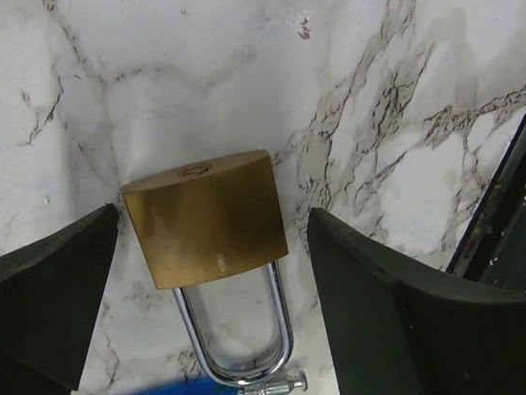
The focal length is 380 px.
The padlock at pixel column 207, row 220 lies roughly 1.1 cm from the fingertips.
